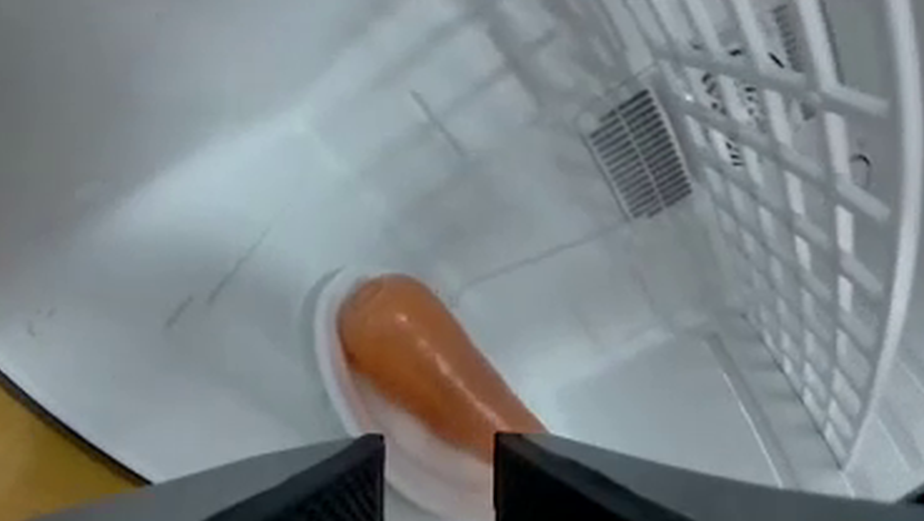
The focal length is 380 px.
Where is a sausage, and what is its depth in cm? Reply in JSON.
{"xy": [404, 344], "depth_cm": 15.4}
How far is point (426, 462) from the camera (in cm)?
17.0
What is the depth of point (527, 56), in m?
0.21
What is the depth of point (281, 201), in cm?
19.5
